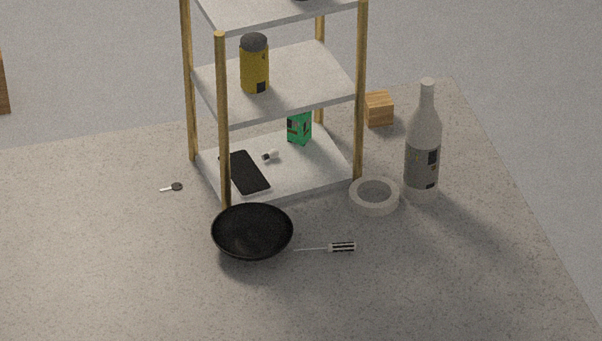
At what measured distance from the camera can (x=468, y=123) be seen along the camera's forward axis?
3.348 meters

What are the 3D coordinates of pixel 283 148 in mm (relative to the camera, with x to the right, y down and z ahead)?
(-39, -50, 3254)

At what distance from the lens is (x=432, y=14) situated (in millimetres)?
5049

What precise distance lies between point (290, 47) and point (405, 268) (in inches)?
21.85

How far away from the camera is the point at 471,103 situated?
466.0 centimetres

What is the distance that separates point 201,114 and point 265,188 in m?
1.514

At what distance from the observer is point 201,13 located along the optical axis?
505.1 centimetres

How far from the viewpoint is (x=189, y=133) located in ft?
10.469

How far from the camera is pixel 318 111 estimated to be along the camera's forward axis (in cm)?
329.9

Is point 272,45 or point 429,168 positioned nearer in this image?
point 429,168

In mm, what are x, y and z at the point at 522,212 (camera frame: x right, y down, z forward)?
(475, 89, 3114)

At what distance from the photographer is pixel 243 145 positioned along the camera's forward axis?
10.694 ft

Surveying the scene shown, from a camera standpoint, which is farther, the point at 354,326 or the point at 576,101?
the point at 576,101

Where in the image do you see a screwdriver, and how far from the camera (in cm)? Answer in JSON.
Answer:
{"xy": [334, 247], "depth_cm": 300.3}

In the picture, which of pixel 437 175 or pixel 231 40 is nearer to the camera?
pixel 437 175

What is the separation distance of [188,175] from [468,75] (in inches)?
70.46

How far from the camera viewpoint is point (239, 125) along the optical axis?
295.5 cm

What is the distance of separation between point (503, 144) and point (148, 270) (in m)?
1.814
